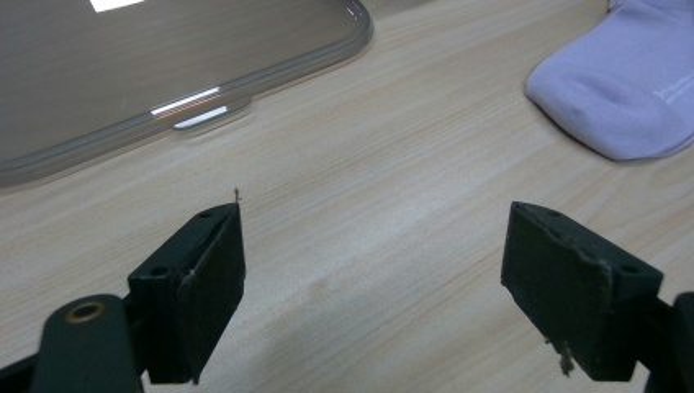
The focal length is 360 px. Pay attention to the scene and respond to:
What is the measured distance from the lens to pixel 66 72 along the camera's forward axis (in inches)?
7.57

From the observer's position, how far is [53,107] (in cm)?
17.8

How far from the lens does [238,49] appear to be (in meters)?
0.210

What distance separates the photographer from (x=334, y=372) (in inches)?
4.68

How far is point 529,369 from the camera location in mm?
121

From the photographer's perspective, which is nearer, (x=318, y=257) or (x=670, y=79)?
(x=318, y=257)

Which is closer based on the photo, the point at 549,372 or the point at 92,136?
the point at 549,372

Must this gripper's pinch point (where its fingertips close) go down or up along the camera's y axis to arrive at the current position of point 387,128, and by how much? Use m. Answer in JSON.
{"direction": "up", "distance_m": 0.041}

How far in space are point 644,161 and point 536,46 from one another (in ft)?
0.317

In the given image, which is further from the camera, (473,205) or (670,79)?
(670,79)

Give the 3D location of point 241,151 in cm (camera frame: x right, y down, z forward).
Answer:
(-5.0, -2.1, 16.9)

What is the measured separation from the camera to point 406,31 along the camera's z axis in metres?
0.229

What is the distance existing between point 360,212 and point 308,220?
0.90 inches

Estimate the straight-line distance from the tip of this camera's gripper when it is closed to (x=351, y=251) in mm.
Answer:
36

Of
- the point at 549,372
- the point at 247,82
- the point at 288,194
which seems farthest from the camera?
the point at 247,82

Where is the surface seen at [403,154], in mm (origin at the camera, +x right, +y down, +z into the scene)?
(28, -20, 173)

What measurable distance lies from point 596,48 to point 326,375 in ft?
0.820

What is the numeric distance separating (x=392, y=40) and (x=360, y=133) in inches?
3.27

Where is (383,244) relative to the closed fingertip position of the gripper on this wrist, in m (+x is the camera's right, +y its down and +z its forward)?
(0.005, 0.013, 0.033)

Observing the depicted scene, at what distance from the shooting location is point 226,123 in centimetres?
17.8

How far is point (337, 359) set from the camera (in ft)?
0.397

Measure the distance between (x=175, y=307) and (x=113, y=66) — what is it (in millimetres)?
192

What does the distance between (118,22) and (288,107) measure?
0.434ft

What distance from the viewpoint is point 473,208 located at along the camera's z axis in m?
0.157

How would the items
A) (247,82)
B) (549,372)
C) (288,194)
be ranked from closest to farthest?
(549,372) < (288,194) < (247,82)

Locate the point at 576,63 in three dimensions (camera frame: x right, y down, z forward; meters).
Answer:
(0.141, -0.081, 0.213)

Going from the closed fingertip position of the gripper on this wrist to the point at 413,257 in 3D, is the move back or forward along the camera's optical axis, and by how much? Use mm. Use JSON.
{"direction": "forward", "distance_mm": 30}
